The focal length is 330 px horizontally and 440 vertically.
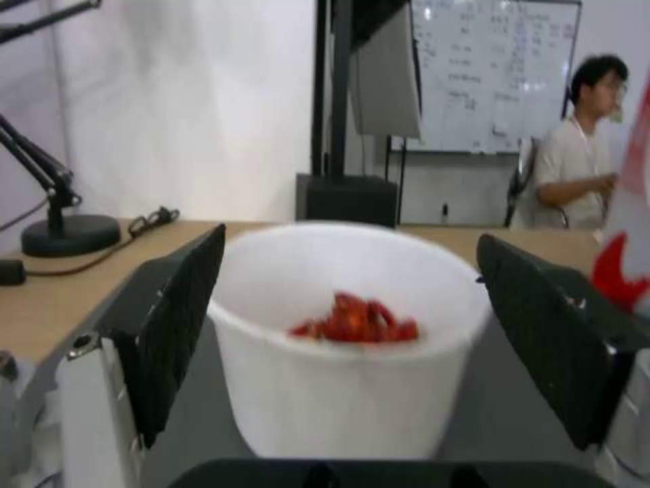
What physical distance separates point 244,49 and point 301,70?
130 millimetres

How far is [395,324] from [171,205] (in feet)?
2.055

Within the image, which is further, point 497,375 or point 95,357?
point 497,375

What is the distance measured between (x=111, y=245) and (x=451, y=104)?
288.7 cm

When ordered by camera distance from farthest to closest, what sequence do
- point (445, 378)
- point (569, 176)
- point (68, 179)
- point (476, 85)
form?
point (476, 85) > point (569, 176) > point (68, 179) > point (445, 378)

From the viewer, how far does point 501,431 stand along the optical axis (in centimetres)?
27.9

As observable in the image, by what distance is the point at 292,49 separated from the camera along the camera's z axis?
2.421ft

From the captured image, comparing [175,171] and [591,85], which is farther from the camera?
[591,85]

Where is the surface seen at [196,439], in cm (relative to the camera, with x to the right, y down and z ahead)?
(-10.1, 11.5, 25.7)

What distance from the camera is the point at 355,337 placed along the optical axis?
322 millimetres

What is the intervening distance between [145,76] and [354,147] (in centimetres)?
241.1

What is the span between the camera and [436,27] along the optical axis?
8.909 ft

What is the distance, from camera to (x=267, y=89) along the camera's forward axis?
2.452ft

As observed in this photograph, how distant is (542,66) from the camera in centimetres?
289.8

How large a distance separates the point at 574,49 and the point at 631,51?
21.88 inches

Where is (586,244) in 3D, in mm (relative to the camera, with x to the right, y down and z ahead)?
(633, 0, 790)

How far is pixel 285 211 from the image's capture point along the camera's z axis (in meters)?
0.806

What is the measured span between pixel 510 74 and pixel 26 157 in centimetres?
332.4

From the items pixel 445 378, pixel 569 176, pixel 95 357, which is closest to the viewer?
pixel 95 357

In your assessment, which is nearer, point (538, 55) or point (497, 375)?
point (497, 375)

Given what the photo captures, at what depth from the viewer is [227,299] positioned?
29.5 cm

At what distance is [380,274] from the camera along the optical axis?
0.365 m

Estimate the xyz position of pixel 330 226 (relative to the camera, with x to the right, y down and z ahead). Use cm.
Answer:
(0.7, -1.6, 38.6)
